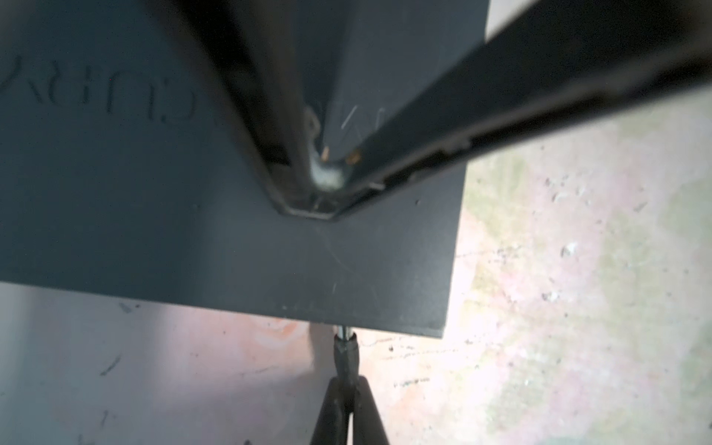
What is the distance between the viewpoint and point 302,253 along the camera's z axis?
0.261 ft

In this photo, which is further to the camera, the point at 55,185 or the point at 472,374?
the point at 472,374

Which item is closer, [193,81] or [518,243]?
[193,81]

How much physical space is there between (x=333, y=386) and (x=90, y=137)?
0.106 meters

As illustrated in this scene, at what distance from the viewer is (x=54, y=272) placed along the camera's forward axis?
74mm

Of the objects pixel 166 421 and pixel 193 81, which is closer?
pixel 193 81

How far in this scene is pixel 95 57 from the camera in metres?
0.075

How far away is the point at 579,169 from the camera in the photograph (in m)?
0.095

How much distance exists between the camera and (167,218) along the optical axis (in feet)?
0.249

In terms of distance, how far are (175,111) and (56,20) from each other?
1.69 inches

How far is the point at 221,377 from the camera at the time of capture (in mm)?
96

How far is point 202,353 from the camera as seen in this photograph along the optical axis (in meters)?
0.095

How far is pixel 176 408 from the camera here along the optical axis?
0.096 meters

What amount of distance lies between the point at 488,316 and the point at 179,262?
4.35 inches

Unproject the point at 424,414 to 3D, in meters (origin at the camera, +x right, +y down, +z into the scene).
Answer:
(0.031, 0.063, 0.098)

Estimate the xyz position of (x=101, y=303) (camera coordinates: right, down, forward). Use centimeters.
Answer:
(-9.2, 2.1, 9.3)

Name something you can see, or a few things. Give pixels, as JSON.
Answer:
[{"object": "plug", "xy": [345, 350]}, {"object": "switch", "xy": [231, 250]}]
